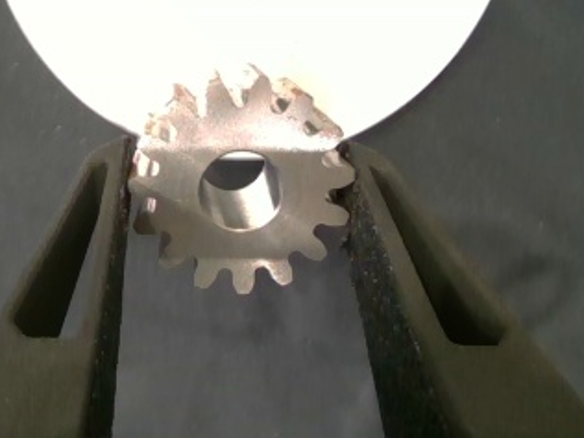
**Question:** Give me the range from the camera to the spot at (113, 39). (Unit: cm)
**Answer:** Its depth is about 15 cm.

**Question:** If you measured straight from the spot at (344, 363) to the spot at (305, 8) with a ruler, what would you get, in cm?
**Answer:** The distance is about 11 cm.

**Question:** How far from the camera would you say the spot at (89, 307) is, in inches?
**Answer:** 3 in.

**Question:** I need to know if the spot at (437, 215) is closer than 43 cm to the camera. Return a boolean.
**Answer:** True

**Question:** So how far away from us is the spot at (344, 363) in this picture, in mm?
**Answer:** Looks like 196 mm.

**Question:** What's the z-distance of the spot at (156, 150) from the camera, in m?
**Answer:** That's 0.11 m.

